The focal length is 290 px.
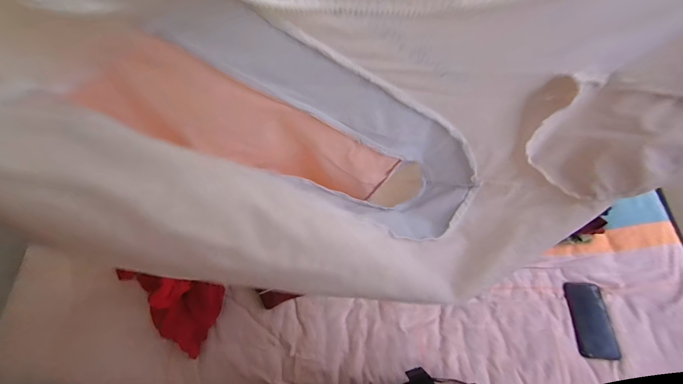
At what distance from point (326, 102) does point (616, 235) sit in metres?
0.90

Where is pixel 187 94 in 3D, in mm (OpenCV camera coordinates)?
(-101, -64, 191)

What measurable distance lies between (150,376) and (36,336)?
244mm

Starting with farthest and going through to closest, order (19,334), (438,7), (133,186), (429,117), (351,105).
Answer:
1. (19,334)
2. (429,117)
3. (351,105)
4. (438,7)
5. (133,186)

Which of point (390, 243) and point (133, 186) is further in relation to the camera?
point (390, 243)

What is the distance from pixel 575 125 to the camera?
28.2 centimetres

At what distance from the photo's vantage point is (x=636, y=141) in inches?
10.35

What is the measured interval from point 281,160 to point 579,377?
0.79m

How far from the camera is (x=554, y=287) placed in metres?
0.72

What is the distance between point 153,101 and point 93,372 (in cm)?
76.8

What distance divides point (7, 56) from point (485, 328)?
0.83m

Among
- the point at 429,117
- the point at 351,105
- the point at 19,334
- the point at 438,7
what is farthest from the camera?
the point at 19,334

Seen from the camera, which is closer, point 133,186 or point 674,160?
point 133,186

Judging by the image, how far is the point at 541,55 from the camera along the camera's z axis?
22.8 centimetres

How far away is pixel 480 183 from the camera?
0.31m

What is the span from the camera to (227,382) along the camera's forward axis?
2.180 feet

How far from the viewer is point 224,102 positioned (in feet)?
0.64

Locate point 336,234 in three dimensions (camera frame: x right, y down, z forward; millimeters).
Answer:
(-4, 30, 209)

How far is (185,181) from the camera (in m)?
0.17

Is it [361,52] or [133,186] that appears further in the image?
[361,52]

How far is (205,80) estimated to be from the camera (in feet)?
0.61

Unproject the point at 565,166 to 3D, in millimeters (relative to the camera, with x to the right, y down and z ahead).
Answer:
(223, -25, 288)

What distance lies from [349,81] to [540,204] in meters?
0.23
